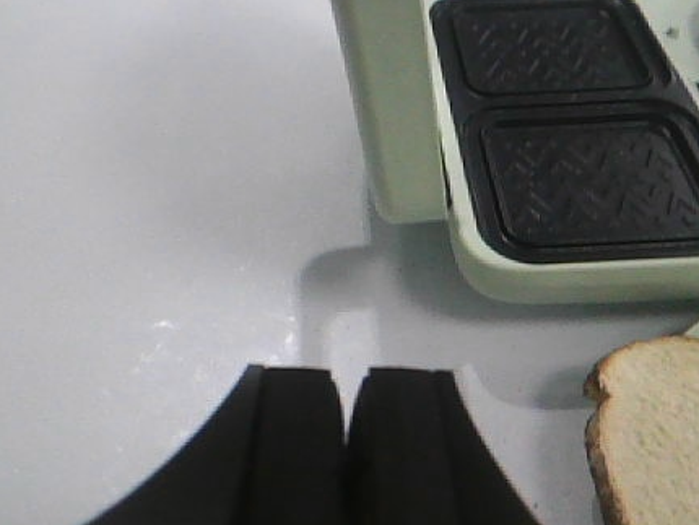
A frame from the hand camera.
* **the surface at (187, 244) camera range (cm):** 47.0
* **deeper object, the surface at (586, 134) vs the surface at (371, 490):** surface at (586, 134)
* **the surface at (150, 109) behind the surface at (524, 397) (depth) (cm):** 16.3
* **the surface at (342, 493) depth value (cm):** 9.0
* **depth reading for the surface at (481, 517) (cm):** 8.4
